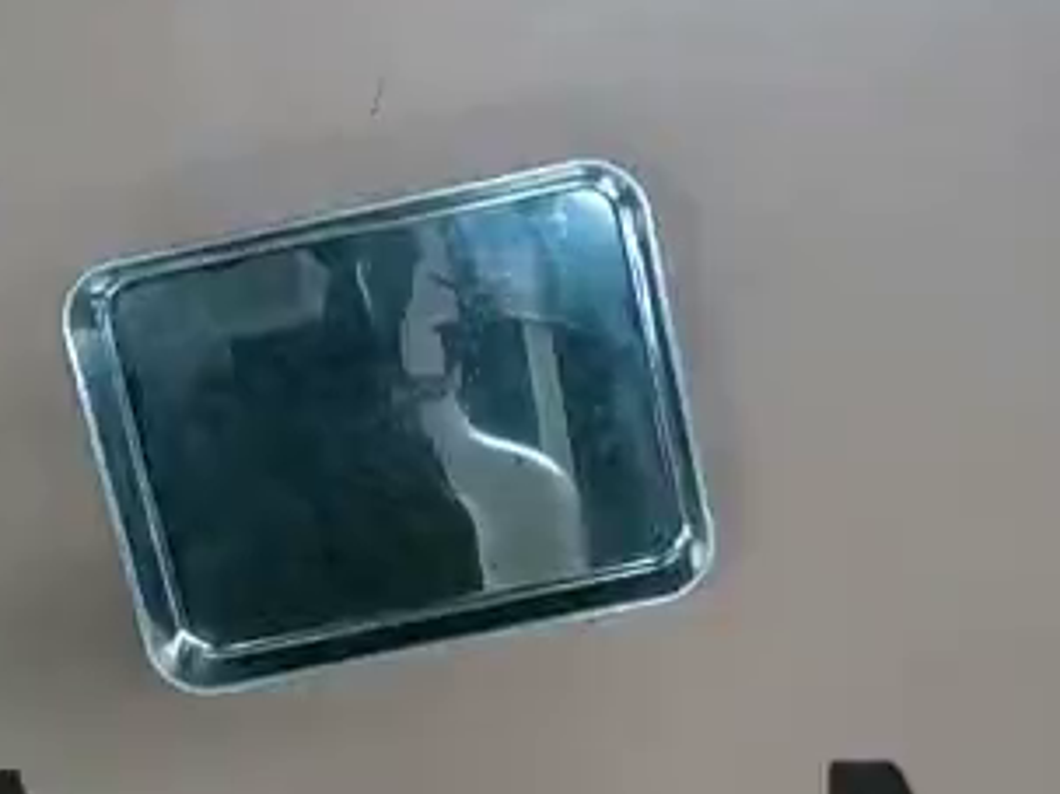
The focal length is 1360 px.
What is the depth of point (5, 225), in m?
0.615
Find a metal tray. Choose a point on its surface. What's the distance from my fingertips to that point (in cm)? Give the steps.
Where the fingertips would meet: at (441, 774), depth ≈ 15.6 cm
Metal tray: at (390, 424), depth ≈ 61.6 cm
Ahead = object depth - fingertip depth = 61.6 - 15.6 = 46.0 cm
Right of the fingertips ≈ -4.8 cm
Down from the fingertips ≈ 0.2 cm
Straight-line distance = √(ahead² + right² + down²) = √(46.0² + (-4.8)² + 0.2²) = 46.3 cm
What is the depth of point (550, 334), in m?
0.611
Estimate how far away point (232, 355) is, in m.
0.611
